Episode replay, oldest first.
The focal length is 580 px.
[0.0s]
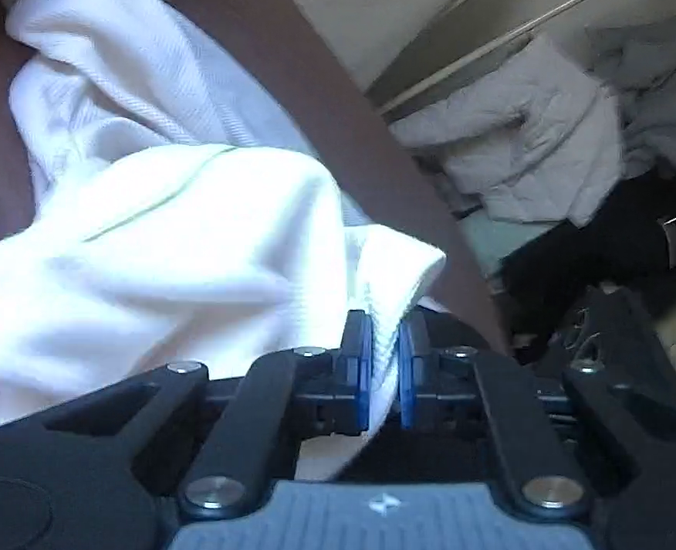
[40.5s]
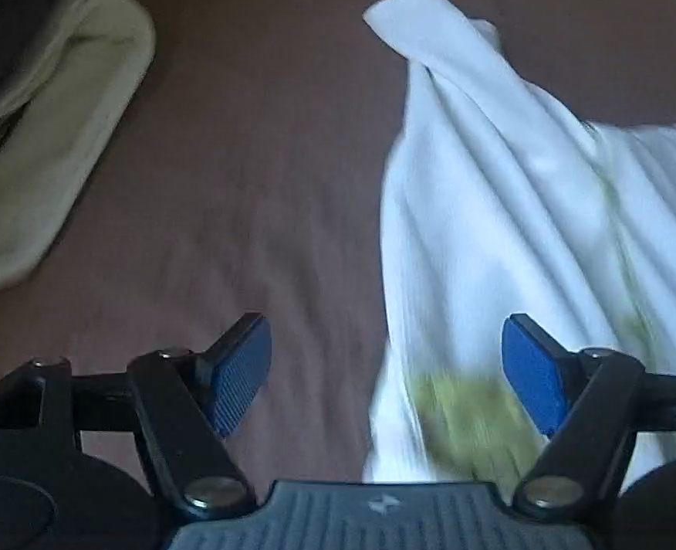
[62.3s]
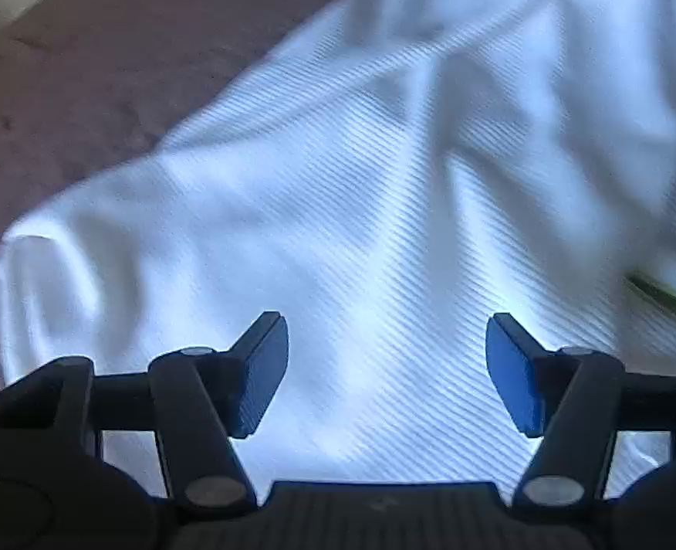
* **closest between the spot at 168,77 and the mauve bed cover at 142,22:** the spot at 168,77
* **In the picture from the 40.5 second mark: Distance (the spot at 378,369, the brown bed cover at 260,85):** 0.19 metres
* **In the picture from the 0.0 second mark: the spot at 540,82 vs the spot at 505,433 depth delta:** 1.21 metres
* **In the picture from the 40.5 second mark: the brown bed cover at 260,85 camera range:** 0.35 metres
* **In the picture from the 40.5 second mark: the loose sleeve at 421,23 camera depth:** 0.38 metres
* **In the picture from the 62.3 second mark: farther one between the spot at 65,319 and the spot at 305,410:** the spot at 65,319
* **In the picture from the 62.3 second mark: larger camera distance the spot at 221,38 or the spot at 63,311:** the spot at 221,38
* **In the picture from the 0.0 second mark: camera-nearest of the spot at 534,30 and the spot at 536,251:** the spot at 534,30
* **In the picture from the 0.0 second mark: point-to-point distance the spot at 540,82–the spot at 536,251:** 0.49 metres
